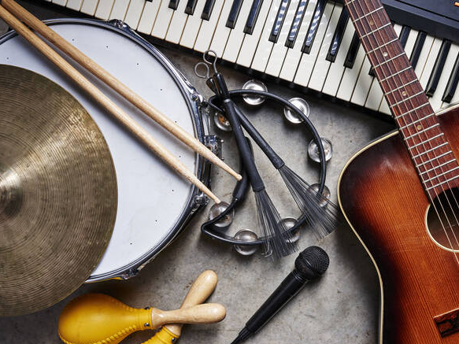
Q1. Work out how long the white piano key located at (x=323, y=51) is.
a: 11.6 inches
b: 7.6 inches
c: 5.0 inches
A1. c

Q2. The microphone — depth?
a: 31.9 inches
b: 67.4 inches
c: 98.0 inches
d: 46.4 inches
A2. a

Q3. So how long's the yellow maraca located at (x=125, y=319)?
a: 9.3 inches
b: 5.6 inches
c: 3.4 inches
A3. a

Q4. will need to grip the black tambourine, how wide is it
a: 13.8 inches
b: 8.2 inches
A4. b

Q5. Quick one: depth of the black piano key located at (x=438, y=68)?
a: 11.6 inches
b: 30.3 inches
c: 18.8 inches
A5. b

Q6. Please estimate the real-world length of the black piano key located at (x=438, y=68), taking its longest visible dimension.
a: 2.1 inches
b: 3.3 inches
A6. b

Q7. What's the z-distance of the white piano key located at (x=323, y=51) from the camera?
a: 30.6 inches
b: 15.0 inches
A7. a

